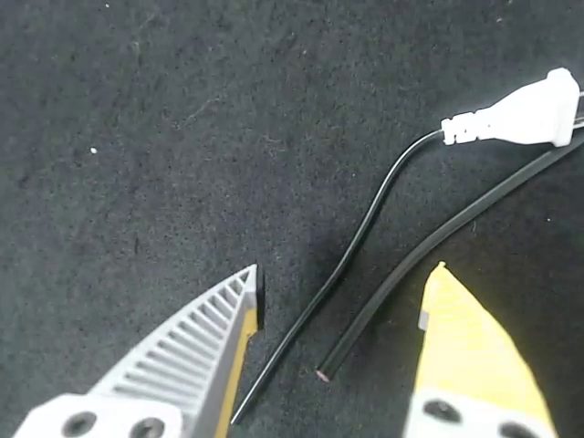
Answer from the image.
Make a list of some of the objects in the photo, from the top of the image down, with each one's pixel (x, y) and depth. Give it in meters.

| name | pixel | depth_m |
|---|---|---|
| white power plug | [545, 110] | 0.134 |
| black cable | [327, 370] | 0.152 |

